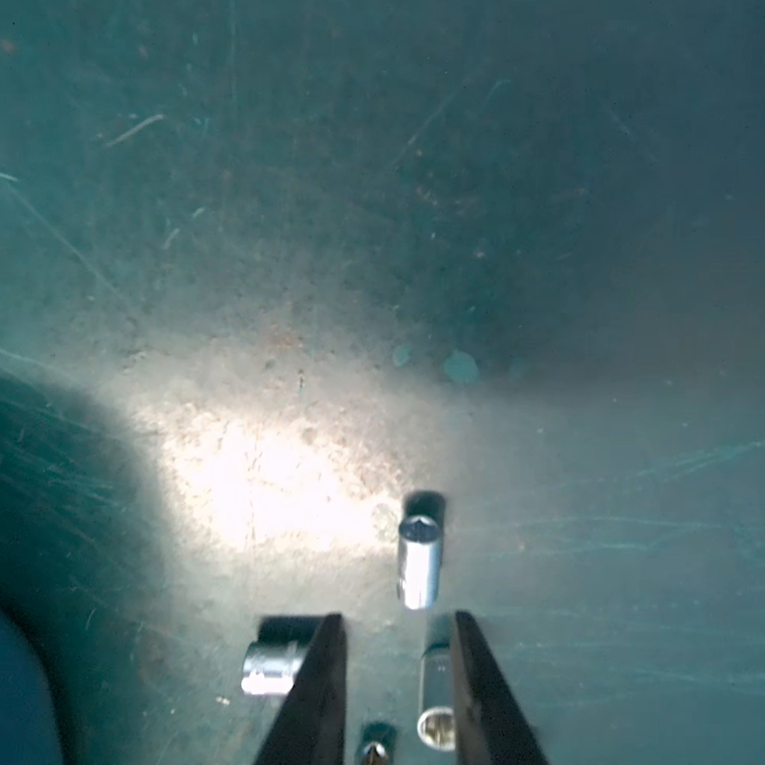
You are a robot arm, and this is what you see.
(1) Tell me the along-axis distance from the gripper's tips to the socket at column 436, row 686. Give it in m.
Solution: 0.029
